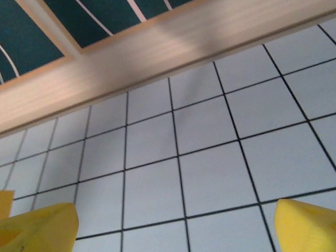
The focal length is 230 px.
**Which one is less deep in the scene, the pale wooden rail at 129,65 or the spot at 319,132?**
spot at 319,132

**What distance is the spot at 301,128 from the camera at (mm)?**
323

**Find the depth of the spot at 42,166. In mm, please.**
486

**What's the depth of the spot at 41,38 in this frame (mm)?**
452

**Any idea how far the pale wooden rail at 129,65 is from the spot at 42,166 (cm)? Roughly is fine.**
29

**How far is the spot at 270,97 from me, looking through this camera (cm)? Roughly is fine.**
37

